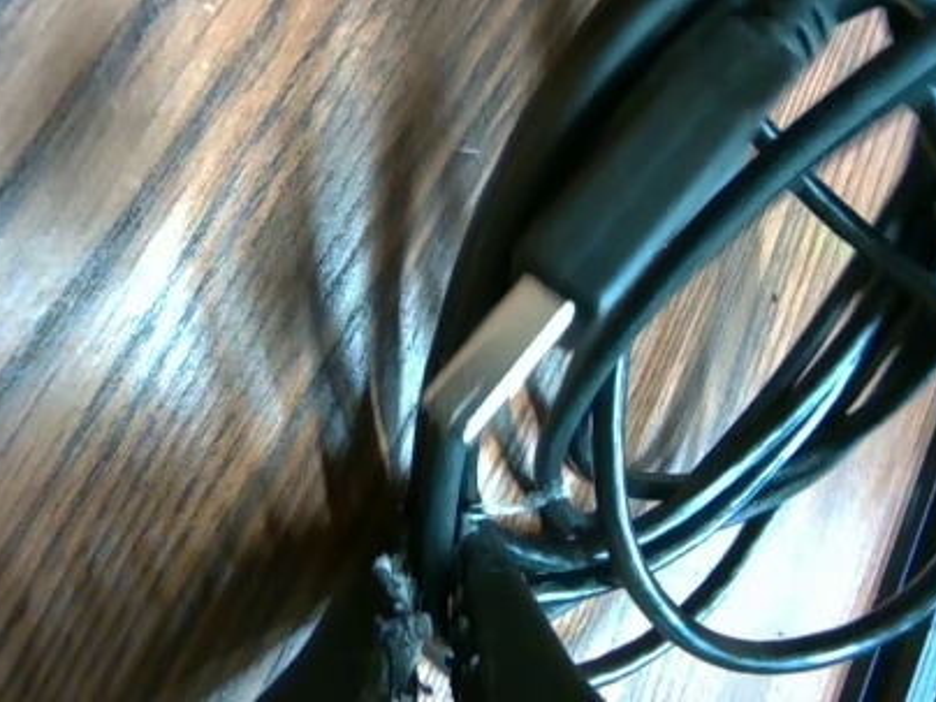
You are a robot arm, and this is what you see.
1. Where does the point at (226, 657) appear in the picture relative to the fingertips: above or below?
Below.
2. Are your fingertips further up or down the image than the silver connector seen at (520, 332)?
Down.
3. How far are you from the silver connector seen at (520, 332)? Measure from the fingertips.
Approx. 3.3 centimeters.
